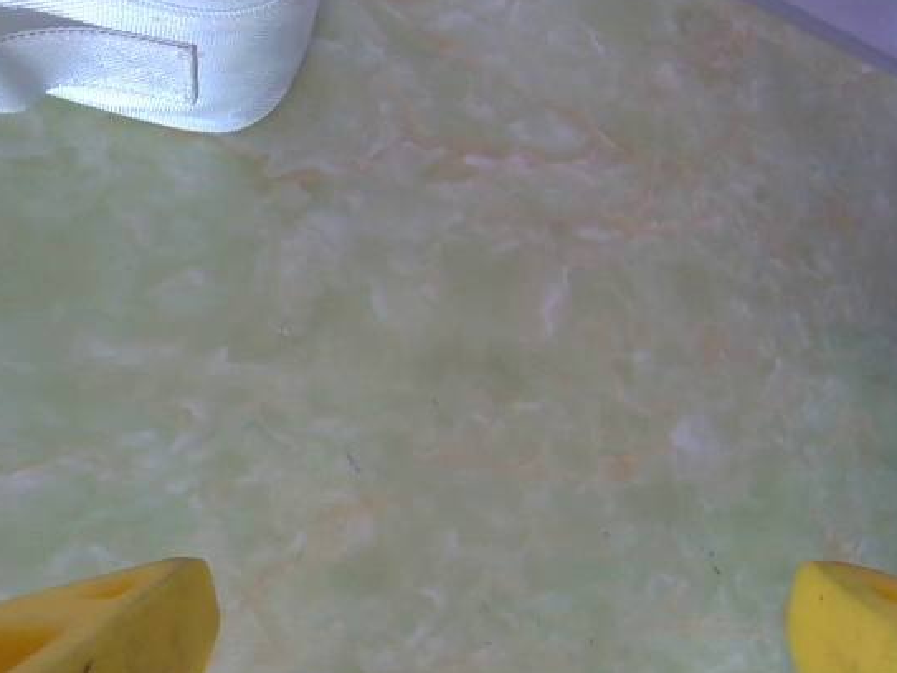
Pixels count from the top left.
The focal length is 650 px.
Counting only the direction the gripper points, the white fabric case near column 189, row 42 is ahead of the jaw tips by 171 mm.
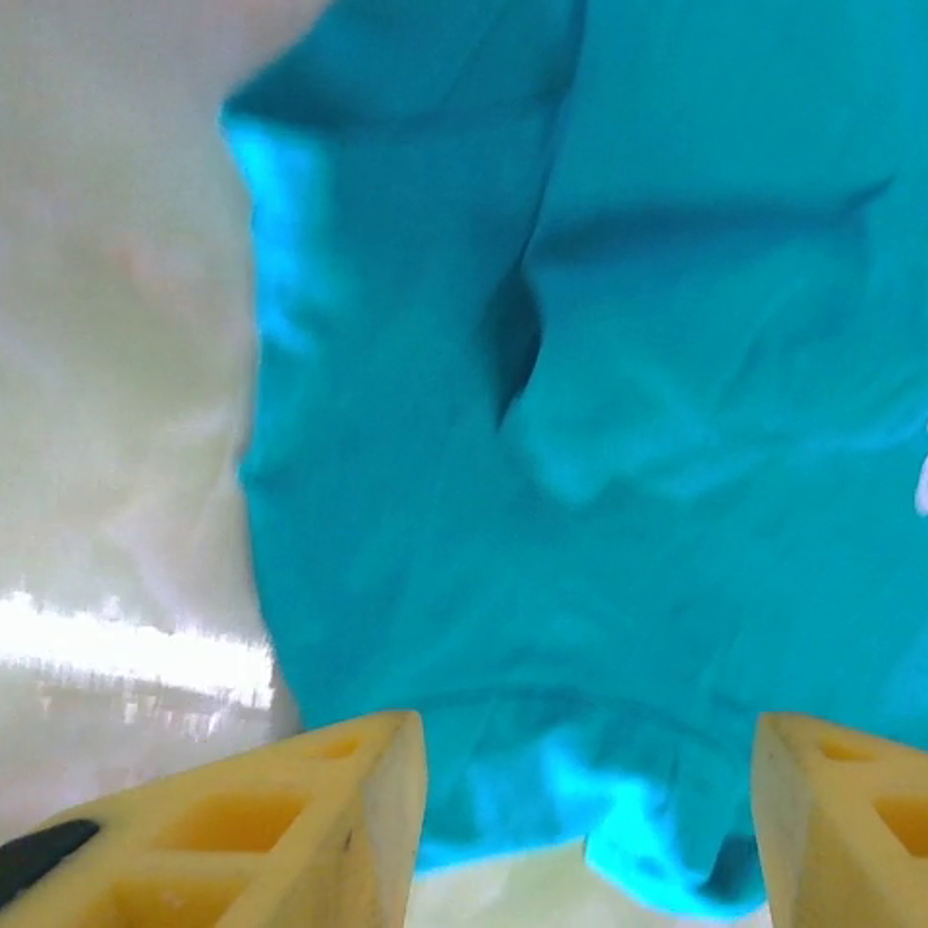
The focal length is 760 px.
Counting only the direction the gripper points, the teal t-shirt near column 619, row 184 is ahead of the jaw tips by 119 mm.
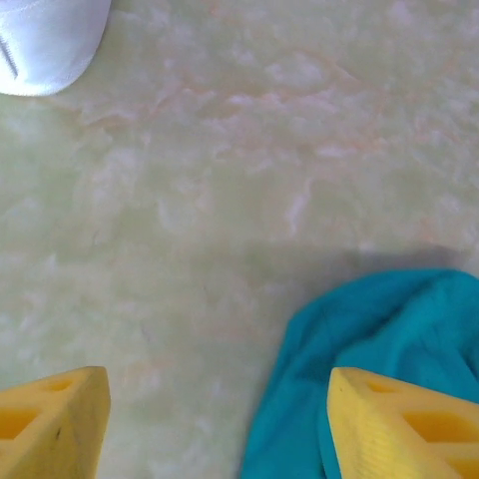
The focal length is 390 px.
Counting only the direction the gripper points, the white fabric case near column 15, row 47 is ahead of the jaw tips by 128 mm.
